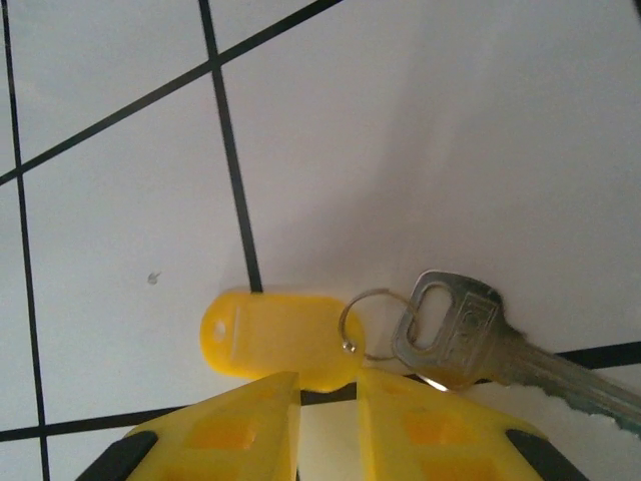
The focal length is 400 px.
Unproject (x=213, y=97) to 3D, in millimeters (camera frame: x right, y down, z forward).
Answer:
(-32, -45, 120)

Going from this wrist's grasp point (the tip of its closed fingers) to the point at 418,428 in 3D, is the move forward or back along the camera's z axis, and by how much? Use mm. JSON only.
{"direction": "back", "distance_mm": 22}

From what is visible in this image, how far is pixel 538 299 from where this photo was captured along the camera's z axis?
81mm

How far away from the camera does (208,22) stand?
123mm

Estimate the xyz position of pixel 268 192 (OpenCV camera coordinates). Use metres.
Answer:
(-0.014, -0.014, 0.109)

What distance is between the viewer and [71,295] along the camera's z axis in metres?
0.140

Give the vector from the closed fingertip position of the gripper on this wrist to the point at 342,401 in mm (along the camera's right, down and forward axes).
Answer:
(3, 4, 4)

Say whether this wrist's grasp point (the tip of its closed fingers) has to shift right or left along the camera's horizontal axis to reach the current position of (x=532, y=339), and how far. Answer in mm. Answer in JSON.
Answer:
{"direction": "right", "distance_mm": 42}

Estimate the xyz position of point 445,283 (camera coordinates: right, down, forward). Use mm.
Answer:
(28, 9, 89)

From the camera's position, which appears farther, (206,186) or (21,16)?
(21,16)

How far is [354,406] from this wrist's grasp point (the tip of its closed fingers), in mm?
8

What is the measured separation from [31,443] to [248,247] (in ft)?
0.380

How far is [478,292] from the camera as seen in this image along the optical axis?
86mm

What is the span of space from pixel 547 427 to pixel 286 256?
7.0 centimetres

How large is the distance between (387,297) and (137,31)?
124mm

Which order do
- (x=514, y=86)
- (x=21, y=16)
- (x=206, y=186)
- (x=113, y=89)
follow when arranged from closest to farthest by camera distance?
(x=514, y=86)
(x=206, y=186)
(x=113, y=89)
(x=21, y=16)

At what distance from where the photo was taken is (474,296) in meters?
0.086

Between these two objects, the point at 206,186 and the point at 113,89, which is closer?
the point at 206,186

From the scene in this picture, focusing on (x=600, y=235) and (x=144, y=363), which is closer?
(x=600, y=235)

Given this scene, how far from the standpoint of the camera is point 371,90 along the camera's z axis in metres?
0.099

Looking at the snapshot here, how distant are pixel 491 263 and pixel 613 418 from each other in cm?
3.6

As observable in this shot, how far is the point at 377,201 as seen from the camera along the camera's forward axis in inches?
3.80

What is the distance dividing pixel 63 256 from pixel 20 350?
0.042 m

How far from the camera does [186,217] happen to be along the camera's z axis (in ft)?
0.395

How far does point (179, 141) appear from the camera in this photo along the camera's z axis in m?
0.124

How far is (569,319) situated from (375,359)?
4.2 centimetres

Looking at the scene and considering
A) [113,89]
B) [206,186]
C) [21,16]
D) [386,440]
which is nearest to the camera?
[386,440]
